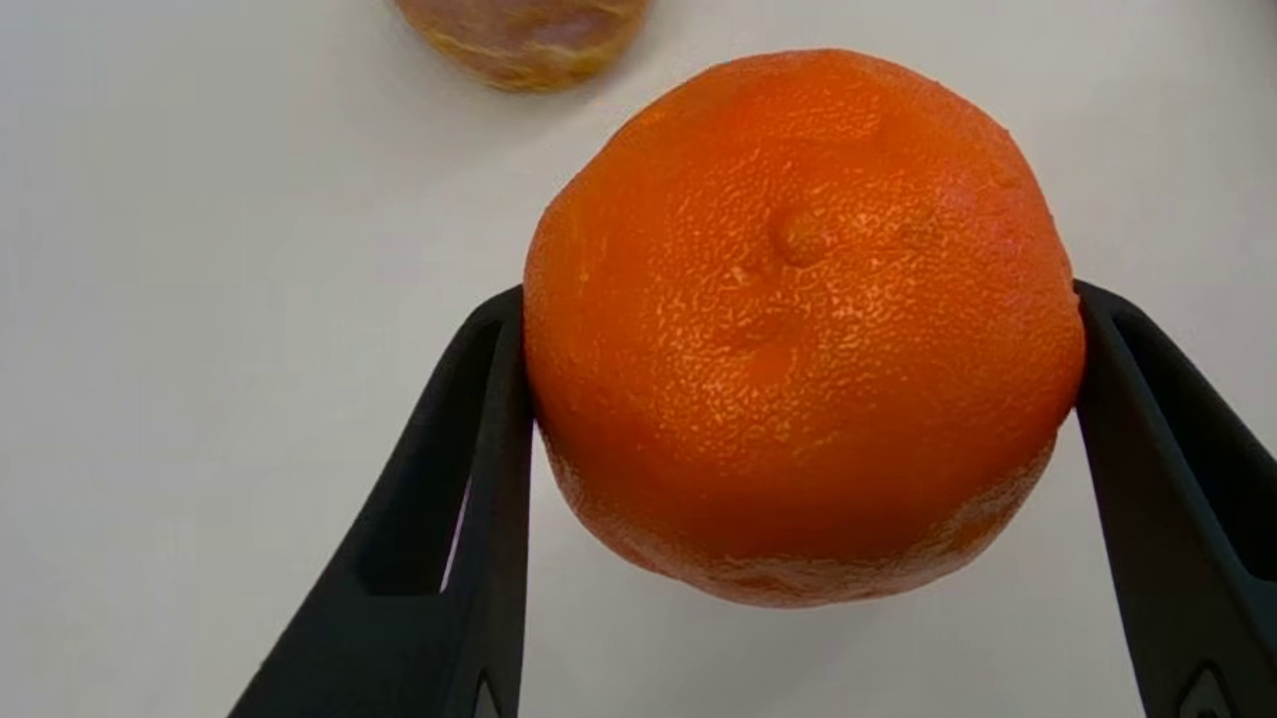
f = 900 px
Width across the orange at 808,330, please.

About 63 millimetres.

